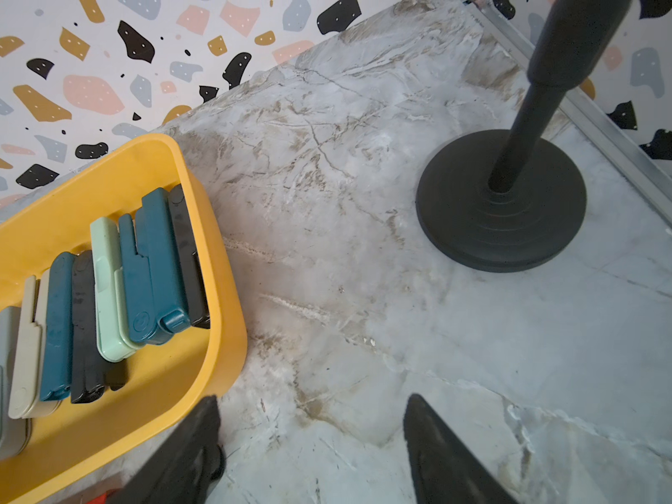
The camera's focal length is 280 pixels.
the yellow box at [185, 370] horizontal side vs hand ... left
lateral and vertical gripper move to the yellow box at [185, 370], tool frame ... left by 4 in / down by 4 in
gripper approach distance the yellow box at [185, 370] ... 5 in
